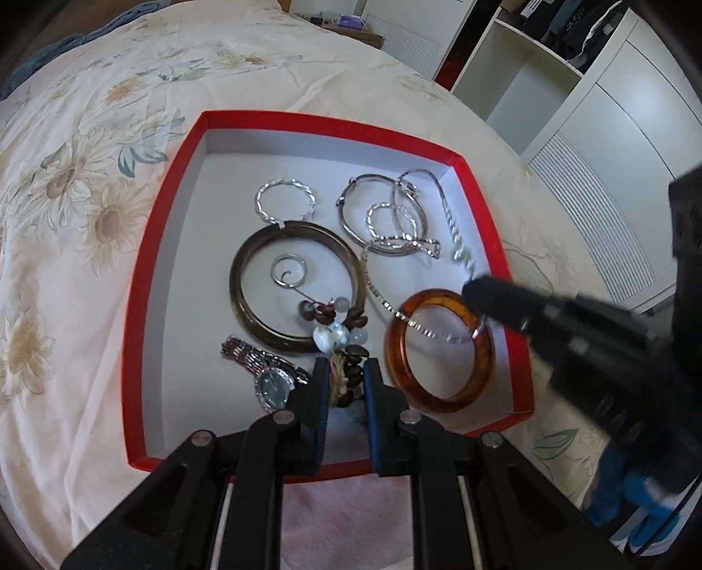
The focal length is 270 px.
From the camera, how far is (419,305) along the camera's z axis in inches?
6.22

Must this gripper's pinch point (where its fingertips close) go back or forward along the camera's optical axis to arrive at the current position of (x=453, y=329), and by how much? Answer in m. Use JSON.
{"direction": "forward", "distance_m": 0.034}

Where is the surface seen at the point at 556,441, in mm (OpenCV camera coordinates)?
(169, 119, 144)

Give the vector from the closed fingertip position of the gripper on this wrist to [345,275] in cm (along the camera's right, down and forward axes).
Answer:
(-0.1, -4.6, 2.6)

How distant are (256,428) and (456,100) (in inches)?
18.45

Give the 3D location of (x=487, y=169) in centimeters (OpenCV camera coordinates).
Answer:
(14.8, -13.4, 23.6)

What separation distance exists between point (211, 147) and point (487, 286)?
0.196 meters

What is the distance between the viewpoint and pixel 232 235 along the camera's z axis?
14.6cm

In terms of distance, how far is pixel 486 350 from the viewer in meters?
0.159

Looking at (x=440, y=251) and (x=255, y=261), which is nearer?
(x=255, y=261)

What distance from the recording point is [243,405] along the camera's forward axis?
115 mm

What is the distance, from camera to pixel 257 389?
0.119m

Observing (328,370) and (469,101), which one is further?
(469,101)

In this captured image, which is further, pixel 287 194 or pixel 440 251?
pixel 440 251

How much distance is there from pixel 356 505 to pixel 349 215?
0.174 metres

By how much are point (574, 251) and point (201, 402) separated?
1.247ft

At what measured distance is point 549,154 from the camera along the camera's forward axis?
730 mm

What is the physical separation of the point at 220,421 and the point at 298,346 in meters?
0.055

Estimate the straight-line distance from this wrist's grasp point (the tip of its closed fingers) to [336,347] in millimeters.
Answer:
14

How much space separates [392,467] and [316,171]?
185 mm

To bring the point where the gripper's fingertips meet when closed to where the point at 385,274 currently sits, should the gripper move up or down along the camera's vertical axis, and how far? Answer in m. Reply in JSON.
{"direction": "up", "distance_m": 0.048}

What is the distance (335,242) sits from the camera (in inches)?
6.31

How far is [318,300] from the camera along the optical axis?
0.146m

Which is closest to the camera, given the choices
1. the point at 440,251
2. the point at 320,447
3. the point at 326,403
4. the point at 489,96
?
the point at 320,447

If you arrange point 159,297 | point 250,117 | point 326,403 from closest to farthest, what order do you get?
point 326,403 < point 159,297 < point 250,117

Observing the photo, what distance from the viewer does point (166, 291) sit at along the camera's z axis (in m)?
0.122

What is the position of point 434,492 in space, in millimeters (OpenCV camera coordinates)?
(20, 46, 48)
